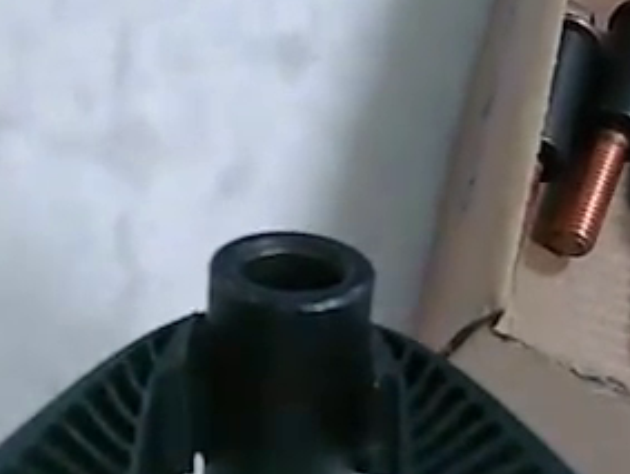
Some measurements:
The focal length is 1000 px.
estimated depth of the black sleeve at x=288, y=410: 122 mm.
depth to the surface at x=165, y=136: 217 mm.
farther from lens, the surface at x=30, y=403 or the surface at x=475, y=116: The surface at x=475, y=116.
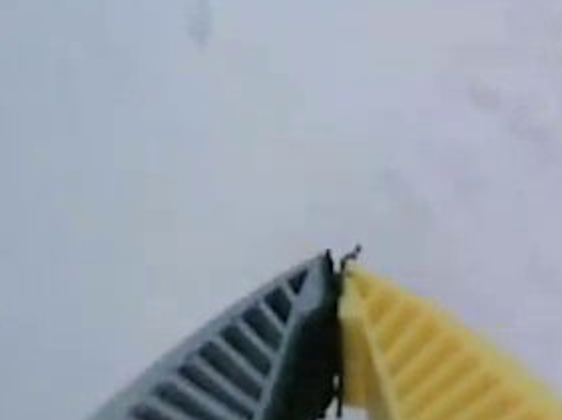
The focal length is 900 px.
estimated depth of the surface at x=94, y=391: 424 mm.
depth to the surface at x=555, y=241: 254 mm.
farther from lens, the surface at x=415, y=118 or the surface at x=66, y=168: The surface at x=66, y=168.
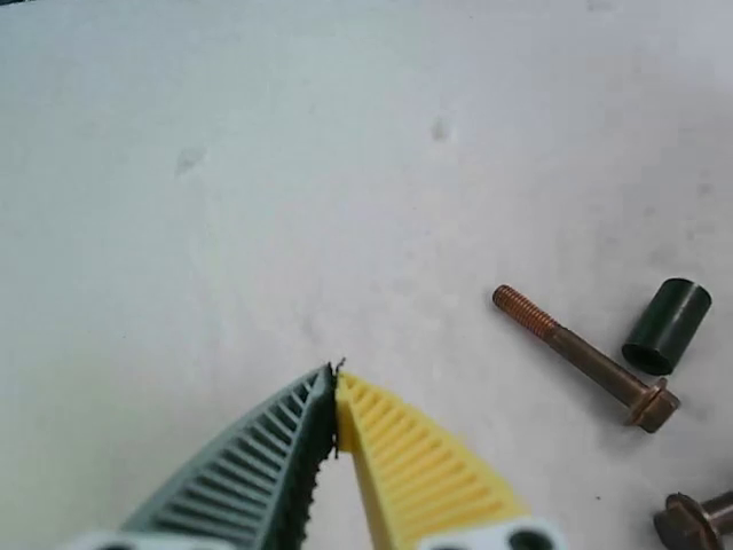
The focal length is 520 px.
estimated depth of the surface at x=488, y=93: 272 mm.
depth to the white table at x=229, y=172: 279 mm.
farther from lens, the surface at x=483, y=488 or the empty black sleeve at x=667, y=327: The empty black sleeve at x=667, y=327.
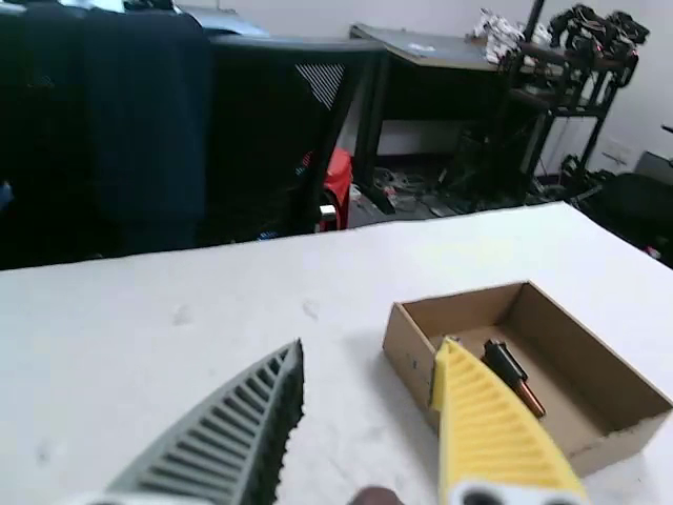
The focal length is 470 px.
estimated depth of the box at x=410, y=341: 361 mm.
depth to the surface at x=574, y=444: 352 mm.
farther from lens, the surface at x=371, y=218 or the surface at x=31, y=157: The surface at x=371, y=218.
